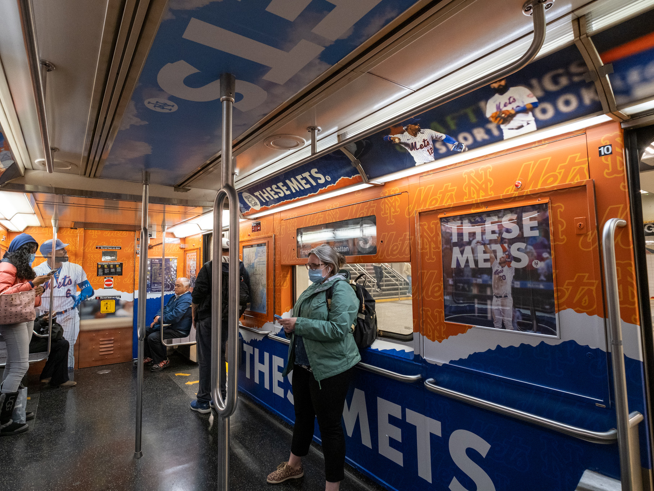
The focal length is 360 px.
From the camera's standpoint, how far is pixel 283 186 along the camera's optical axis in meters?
3.77

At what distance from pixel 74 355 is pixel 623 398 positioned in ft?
22.5

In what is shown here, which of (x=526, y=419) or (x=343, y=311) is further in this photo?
(x=343, y=311)

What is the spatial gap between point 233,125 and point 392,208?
1.33 metres

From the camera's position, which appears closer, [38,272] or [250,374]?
[250,374]

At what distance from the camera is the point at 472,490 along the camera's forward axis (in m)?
2.17

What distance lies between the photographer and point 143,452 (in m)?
3.16

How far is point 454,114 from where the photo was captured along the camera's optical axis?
210 centimetres

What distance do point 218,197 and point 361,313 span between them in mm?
1688

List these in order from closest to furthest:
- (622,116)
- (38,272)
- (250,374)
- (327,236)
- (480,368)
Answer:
(622,116) < (480,368) < (327,236) < (250,374) < (38,272)

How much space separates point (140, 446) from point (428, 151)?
343 centimetres

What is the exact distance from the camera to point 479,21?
153 cm

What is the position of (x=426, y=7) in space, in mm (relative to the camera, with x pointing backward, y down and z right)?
(-1440, -939, 389)

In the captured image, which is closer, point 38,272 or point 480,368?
point 480,368

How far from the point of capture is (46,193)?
3.51 metres

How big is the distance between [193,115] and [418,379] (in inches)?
91.7

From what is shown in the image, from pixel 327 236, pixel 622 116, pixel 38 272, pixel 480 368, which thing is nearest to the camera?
pixel 622 116

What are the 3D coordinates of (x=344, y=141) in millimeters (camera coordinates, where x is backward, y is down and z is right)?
(-2005, -576, 95)

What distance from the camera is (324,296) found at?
2674mm

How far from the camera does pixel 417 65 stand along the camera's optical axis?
1.87 metres

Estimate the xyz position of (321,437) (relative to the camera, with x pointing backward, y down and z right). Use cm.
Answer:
(-248, 132, -4)

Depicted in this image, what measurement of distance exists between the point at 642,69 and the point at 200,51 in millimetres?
1835

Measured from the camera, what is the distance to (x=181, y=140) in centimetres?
274
